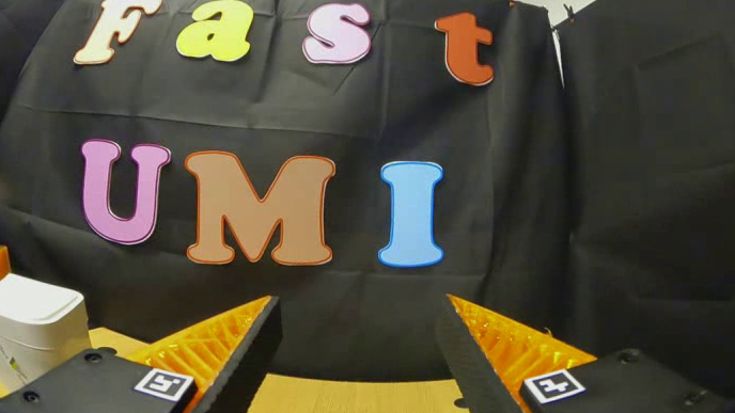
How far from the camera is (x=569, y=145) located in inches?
37.26

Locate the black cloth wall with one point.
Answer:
[697,183]

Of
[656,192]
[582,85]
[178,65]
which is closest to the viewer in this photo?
[656,192]

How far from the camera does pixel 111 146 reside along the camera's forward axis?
0.742 metres

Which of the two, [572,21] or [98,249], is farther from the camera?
[572,21]

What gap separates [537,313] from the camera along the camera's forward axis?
2.786 ft

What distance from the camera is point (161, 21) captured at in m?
0.815

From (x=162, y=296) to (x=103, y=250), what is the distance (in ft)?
0.735

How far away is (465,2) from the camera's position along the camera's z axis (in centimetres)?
100.0

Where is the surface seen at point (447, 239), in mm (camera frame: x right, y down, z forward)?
(193, 92, 834)

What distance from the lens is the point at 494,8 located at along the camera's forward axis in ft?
3.352

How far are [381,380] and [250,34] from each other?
3.697 ft

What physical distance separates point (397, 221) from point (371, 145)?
0.216 meters

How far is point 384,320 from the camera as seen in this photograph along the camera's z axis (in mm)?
803

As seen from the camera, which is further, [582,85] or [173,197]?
[582,85]

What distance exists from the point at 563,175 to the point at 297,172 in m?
0.742

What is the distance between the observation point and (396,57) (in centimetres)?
89.0

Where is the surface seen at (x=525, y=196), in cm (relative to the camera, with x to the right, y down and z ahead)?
(42.1, -2.2, 87.4)
